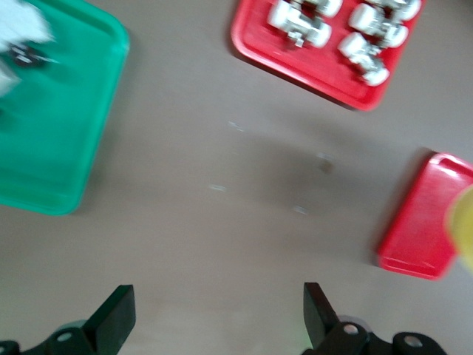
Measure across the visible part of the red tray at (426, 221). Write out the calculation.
Physical size ≈ 34.9 cm
Edges: (410, 275), (439, 152)
Size in the image = √((439 − 410)² + (275 − 152)²) = 126 px
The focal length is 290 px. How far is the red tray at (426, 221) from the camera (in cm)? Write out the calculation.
Depth = focal length × physical size / size in the image = 290 × 34.9 / 126 = 80.3 cm
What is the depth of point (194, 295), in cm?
64.5
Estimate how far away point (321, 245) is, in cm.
70.5
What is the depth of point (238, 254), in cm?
64.5
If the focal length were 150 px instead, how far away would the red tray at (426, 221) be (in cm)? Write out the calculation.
Depth = focal length × physical size / size in the image = 150 × 34.9 / 126 = 41.5 cm
